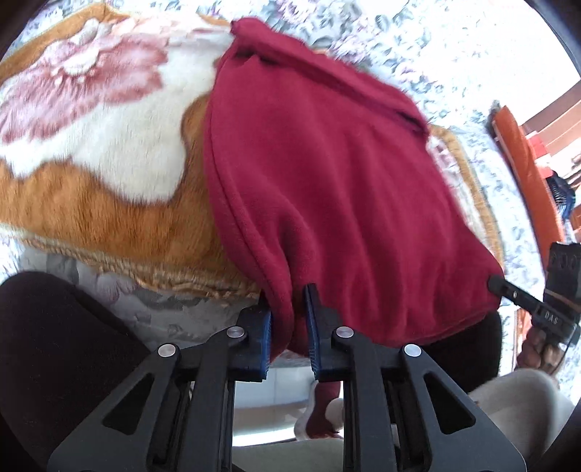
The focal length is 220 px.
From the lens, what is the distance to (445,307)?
19.5cm

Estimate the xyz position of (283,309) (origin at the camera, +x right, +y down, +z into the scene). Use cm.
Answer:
(-0.2, 3.3, 9.9)

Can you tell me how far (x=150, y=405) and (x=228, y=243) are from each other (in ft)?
0.258

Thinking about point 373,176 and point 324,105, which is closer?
point 373,176

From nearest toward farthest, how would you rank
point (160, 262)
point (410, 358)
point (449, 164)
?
point (410, 358) → point (160, 262) → point (449, 164)

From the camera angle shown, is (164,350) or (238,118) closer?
(164,350)

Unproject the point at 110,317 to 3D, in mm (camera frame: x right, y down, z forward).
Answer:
(-129, 58, 118)

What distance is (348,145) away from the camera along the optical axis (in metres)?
0.201

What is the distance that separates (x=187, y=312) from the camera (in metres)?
0.144

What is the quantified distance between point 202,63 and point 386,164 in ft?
0.776

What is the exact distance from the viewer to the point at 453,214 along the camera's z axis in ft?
0.829

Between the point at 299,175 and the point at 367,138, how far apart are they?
0.111 meters

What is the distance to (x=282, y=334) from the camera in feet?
0.334

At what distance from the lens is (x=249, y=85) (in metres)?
0.177

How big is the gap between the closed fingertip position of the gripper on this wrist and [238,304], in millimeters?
41

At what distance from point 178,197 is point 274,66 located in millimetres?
206

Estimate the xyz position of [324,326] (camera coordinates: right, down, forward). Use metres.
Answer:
(0.015, 0.036, 0.085)

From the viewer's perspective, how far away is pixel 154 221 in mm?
119

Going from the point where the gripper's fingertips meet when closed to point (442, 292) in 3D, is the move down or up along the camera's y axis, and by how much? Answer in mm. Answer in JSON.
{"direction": "down", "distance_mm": 26}

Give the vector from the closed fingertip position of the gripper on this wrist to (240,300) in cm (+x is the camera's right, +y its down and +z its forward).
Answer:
(-3.2, 0.7, 1.5)

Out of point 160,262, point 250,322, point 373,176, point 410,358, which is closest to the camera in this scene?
point 410,358

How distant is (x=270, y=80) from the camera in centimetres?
19.4

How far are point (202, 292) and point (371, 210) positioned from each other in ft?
0.469

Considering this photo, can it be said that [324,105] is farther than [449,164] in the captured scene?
No

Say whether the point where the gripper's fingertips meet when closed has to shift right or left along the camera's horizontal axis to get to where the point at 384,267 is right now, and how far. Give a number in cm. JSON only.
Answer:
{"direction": "right", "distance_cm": 7.9}

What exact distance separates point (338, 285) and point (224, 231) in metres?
0.090

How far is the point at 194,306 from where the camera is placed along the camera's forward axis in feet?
0.471
